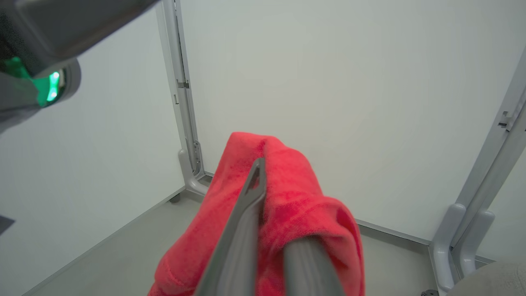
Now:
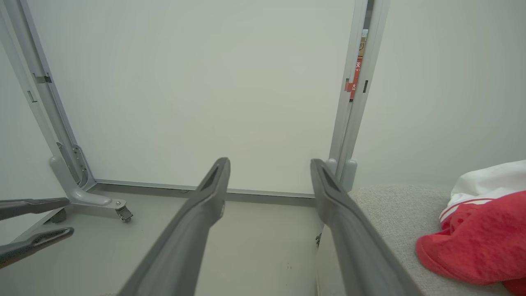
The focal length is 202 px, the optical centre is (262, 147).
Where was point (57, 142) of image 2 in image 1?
[185, 138]
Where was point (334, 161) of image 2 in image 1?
[462, 207]
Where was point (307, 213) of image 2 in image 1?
[411, 259]
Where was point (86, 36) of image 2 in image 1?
[222, 53]
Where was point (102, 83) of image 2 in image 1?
[227, 93]
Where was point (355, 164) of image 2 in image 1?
[491, 217]
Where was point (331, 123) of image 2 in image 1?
[469, 162]
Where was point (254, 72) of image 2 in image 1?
[378, 94]
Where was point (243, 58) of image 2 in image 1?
[369, 78]
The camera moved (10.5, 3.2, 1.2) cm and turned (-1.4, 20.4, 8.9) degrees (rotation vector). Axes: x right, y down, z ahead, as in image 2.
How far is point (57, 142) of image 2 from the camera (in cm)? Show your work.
Match in image 1: (185, 138)
Lens distortion: too large to triangulate
Depth by eye ≈ 67.2 cm
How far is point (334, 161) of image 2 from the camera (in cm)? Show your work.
Match in image 1: (462, 207)
Lens distortion: too large to triangulate
Depth by eye ≈ 68.2 cm
